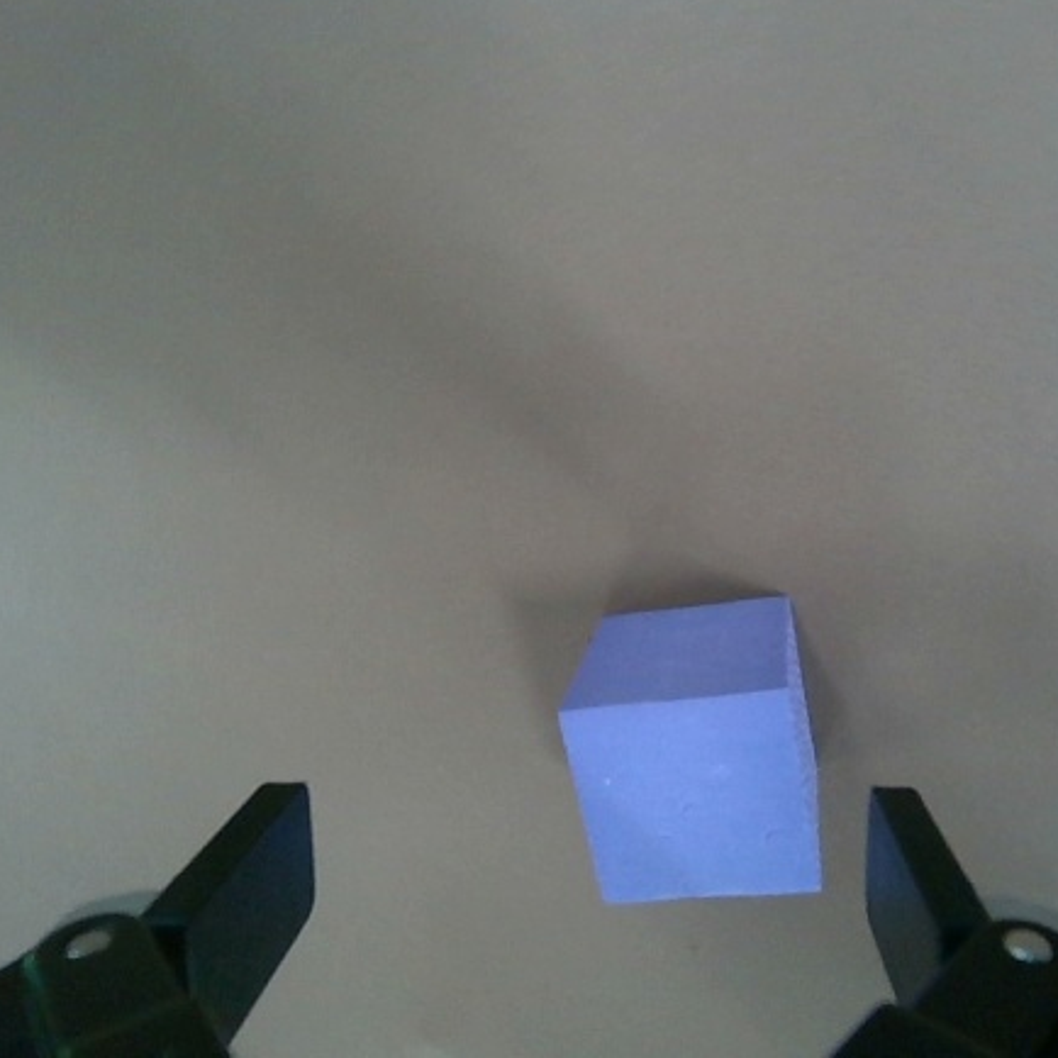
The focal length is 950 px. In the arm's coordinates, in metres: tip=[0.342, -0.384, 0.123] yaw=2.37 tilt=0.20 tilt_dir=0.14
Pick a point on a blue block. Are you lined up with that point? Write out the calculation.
Blue block: pixel (681, 715)
Going straight down, the gripper lands at: (669, 578)
Error right in the image ~ 0.009 m
Error up in the image ~ -0.011 m
Image right, in the arm's axes = (cos(yaw), sin(yaw)) = (cos(2.37), sin(2.37)) = (-0.717, 0.697)
Image up, in the arm's axes = (-sin(yaw), cos(yaw)) = (-0.697, -0.717)
Move = error right * image right + error up * image up = 0.009 * (-0.717, 0.697) + (-0.011) * (-0.697, -0.717) = (0.001, 0.014) m
New position = tip + move = (0.342, -0.384) + (0.001, 0.014) = (0.343, -0.370) m
Distance to move = sqrt(0.001**2 + 0.014**2) = 0.014 m
Lined up (within 0.02 m)? 0.014 < 0.02, so yes
